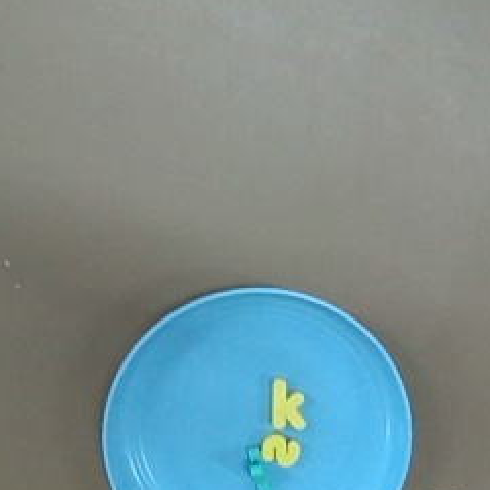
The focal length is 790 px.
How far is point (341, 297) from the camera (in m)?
0.52
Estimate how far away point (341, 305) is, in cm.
51.8
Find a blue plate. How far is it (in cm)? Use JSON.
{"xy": [194, 399], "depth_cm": 51.9}
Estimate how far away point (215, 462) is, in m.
0.52
